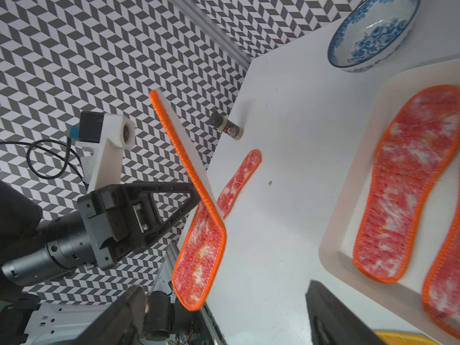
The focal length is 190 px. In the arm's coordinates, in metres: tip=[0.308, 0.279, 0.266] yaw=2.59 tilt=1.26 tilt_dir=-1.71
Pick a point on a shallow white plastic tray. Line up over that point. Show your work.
Shallow white plastic tray: at (399, 296)
Going straight down, the gripper lands at: (381, 310)
Gap right in the image ≈ 0.023 m
Gap up in the image ≈ 0.012 m
Image right, in the arm's axes = (cos(yaw), sin(yaw)) = (cos(2.59), sin(2.59)) = (-0.852, 0.524)
Image up, in the arm's axes = (-sin(yaw), cos(yaw)) = (-0.524, -0.852)
Move = gap right · image right + gap up · image up = 0.023 · (-0.852, 0.524) + 0.012 · (-0.524, -0.852) = (-0.026, 0.002) m
Goal = tip + move = (0.308, 0.279) + (-0.026, 0.002) = (0.282, 0.281) m
Length of the move = √((-0.026)² + 0.002²) = 0.026 m
Already lined up (within 0.02 m)? 0.026 ≥ 0.02, so no
